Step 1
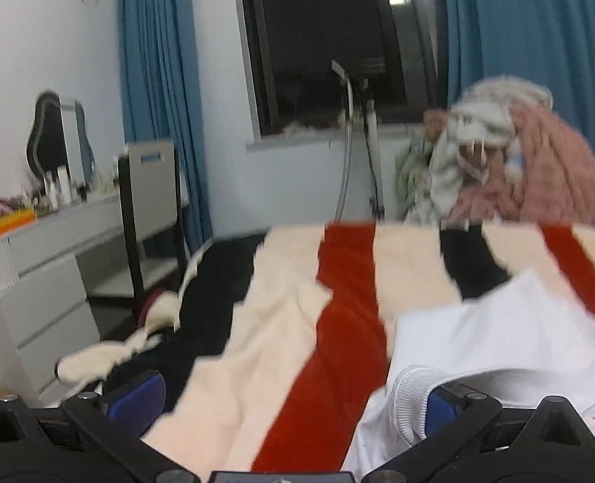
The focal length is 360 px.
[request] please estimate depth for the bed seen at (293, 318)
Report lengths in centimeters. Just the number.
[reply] 38
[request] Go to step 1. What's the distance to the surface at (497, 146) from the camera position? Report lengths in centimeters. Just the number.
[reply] 112
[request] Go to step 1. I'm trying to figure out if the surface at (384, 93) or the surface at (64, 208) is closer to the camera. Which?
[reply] surface at (64, 208)
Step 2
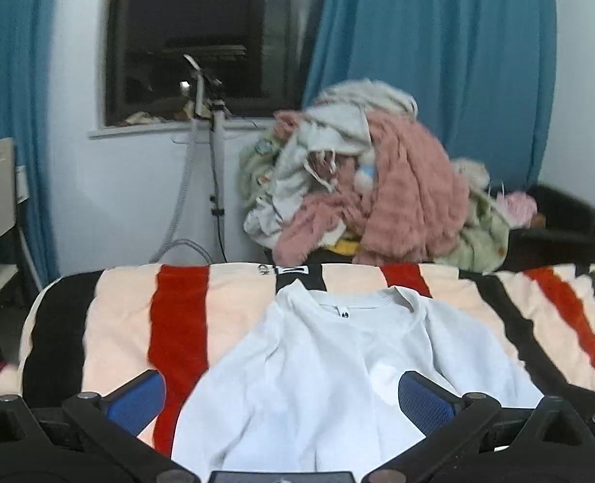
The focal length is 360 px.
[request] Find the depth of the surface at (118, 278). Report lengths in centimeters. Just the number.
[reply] 57
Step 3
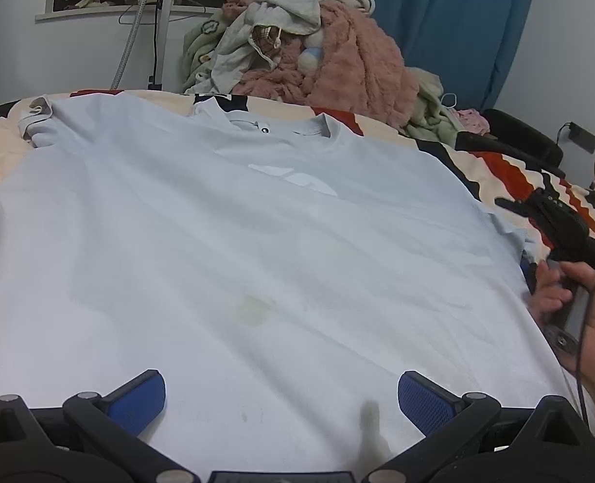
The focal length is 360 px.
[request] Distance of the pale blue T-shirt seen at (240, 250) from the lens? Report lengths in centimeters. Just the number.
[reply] 26
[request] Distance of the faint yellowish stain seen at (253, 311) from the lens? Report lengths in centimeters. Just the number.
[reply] 22
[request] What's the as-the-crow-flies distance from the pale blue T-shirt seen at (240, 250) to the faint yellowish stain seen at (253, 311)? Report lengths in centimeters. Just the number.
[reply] 6
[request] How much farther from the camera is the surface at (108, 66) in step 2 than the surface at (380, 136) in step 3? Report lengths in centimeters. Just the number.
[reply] 91
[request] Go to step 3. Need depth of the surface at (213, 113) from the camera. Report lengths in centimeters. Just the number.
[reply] 48
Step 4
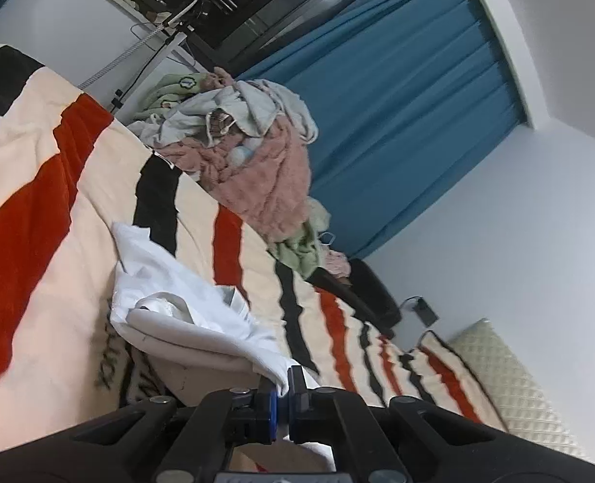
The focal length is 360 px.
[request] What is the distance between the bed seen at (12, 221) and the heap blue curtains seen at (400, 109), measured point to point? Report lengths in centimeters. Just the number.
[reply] 213
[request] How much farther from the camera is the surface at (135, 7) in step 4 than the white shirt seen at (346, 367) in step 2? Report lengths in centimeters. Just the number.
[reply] 103
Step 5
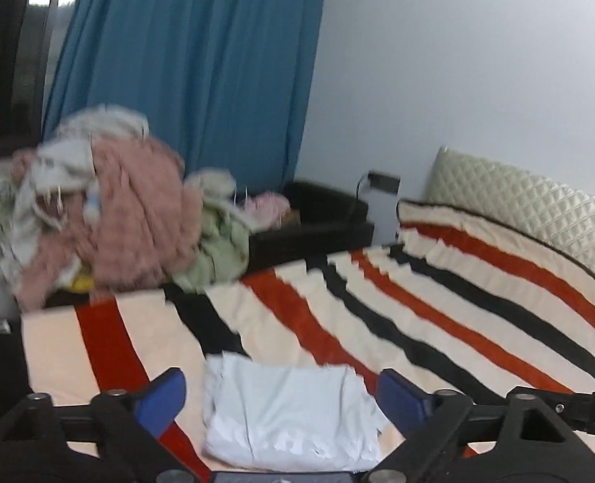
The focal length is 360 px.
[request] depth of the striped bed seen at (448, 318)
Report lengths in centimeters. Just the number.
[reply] 92
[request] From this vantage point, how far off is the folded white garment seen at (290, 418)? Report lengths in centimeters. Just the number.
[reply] 48
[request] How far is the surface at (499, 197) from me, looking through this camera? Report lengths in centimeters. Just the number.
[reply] 127
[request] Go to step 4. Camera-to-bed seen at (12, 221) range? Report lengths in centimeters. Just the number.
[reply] 27
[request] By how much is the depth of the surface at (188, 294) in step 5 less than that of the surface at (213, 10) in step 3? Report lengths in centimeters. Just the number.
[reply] 53
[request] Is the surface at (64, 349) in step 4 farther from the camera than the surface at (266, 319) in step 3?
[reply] yes
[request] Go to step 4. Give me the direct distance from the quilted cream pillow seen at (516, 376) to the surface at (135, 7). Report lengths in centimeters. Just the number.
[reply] 258
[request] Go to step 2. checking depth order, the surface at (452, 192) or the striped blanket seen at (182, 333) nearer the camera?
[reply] striped blanket seen at (182, 333)
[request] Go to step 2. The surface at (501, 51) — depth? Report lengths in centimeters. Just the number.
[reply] 160
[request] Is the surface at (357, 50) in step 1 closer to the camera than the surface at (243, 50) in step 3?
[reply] no
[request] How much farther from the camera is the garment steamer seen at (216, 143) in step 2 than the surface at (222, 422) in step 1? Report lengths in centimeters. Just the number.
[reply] 109
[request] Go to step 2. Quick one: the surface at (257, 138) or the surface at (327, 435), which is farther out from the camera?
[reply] surface at (257, 138)
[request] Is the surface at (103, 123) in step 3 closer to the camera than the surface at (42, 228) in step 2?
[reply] yes
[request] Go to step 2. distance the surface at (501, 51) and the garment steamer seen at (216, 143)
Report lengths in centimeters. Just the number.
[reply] 165
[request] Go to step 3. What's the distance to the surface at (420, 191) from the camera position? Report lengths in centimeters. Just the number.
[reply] 45
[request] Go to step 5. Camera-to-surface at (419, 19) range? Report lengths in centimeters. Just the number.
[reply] 155
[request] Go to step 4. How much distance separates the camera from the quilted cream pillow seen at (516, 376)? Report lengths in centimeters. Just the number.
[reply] 136
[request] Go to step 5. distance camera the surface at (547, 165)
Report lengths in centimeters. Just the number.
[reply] 121
